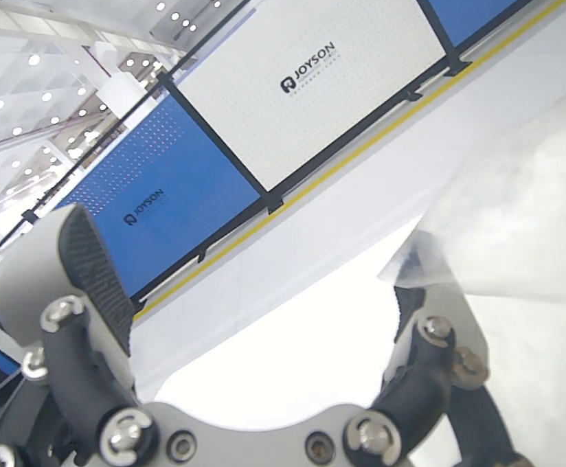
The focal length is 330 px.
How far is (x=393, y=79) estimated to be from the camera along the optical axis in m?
2.075

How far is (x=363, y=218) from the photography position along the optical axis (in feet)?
5.223

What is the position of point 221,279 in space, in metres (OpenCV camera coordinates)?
(-0.386, 0.294, 2.075)

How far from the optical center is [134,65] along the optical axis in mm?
6713

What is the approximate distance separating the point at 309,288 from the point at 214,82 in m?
1.927

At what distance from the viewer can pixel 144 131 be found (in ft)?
6.612

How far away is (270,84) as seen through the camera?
6.535ft

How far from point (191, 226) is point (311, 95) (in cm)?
121.8

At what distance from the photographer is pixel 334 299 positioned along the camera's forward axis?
0.321 meters

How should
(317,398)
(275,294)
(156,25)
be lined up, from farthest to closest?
(156,25)
(275,294)
(317,398)

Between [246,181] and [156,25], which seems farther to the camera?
[156,25]

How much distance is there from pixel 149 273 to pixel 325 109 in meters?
1.777

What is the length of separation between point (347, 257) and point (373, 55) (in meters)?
1.334

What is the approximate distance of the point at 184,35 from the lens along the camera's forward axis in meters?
7.147

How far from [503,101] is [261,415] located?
1.790m

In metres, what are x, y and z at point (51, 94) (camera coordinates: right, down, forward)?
(-4.764, -2.864, 6.061)

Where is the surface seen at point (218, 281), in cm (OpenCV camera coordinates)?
(-40.7, 30.7, 207.0)

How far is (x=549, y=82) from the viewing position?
55.42 inches

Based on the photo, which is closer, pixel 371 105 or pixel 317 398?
pixel 317 398

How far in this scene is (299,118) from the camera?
83.00 inches

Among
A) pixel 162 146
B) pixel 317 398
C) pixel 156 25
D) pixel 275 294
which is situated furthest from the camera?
pixel 156 25

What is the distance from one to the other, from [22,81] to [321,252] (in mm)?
7254
